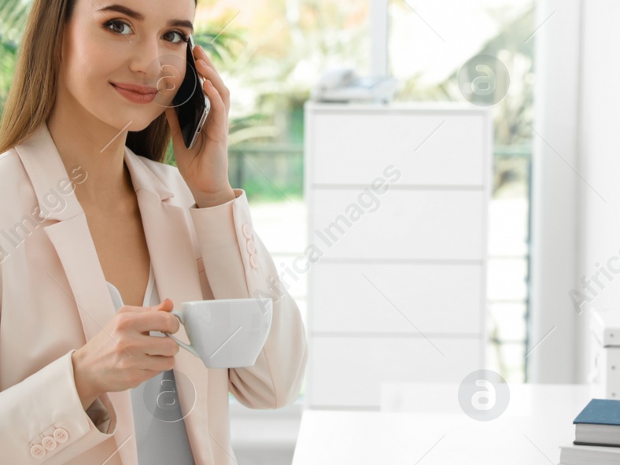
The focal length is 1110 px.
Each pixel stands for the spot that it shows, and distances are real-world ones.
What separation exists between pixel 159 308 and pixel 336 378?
285 cm

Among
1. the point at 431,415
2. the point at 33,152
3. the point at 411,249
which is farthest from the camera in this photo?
the point at 411,249

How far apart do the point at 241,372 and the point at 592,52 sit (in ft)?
9.23

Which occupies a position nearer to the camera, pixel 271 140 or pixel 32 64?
pixel 32 64

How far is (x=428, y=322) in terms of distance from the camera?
4.07 metres

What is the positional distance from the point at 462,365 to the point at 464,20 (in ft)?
4.85

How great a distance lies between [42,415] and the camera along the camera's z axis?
53.4 inches

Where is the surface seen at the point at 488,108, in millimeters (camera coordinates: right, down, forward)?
(645, -448, 3993)

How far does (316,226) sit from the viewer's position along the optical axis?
407cm

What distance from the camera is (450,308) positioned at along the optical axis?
4.07 metres

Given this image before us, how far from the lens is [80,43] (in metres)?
1.59

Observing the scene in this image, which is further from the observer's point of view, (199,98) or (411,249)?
(411,249)

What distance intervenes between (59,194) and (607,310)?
123 centimetres

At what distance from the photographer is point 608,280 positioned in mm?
3670

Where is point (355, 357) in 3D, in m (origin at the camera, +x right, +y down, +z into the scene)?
(0.17, 0.46, 4.10)

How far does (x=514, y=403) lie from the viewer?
2.27 meters

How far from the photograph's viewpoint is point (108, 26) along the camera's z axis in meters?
1.59

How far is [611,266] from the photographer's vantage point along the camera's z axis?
141 inches

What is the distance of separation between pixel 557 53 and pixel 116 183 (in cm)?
308

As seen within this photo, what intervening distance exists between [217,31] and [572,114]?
149 cm

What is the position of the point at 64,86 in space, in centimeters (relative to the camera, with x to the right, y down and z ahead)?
(-36, -21, 164)

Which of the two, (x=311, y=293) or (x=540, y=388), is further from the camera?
(x=311, y=293)

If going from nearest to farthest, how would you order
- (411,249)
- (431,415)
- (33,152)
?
(33,152)
(431,415)
(411,249)
